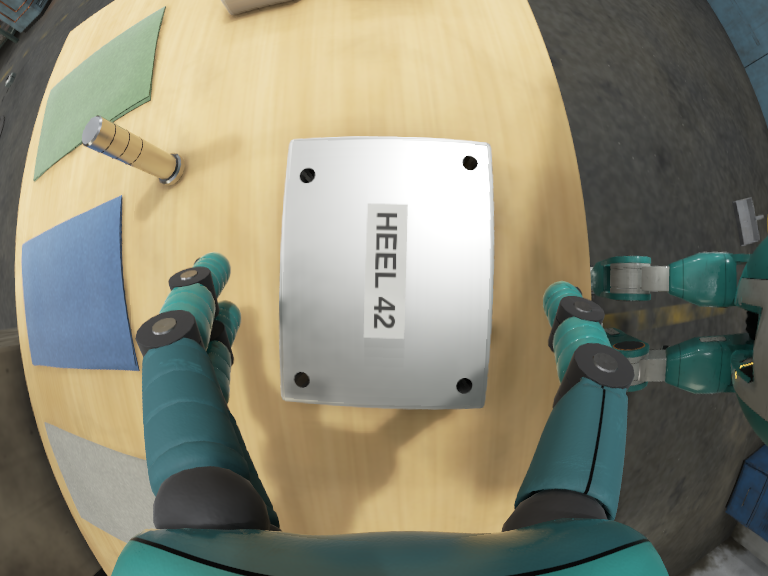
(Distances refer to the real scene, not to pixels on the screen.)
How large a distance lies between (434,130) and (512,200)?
0.229 ft

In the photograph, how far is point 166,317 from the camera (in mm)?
73

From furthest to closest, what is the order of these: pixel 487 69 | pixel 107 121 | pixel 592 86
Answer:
1. pixel 592 86
2. pixel 487 69
3. pixel 107 121

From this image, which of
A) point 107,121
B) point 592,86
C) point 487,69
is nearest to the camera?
point 107,121

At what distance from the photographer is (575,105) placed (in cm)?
98.3

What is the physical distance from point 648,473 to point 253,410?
1772 millimetres

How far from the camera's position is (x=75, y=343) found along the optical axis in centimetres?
20.8

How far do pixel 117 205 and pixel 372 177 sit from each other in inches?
9.13

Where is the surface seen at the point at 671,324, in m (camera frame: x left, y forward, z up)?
(-1.224, 0.985, -0.155)

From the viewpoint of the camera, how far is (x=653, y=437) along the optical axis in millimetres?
995

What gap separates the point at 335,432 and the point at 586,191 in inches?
47.07

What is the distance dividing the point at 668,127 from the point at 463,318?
67.85 inches

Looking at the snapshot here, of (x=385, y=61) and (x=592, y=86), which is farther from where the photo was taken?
(x=592, y=86)

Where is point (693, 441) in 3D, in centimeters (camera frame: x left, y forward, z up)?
(-161.0, 98.5, -79.9)

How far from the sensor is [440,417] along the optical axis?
0.20 m

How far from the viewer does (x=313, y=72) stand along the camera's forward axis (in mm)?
199

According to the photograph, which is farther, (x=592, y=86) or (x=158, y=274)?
(x=592, y=86)

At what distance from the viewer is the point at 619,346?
23.49 inches

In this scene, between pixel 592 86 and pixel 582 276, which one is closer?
pixel 582 276

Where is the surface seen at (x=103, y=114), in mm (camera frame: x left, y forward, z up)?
(281, 203, 174)

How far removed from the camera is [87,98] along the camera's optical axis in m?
0.20

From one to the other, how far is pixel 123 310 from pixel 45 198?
8.24 inches

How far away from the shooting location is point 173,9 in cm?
20.2
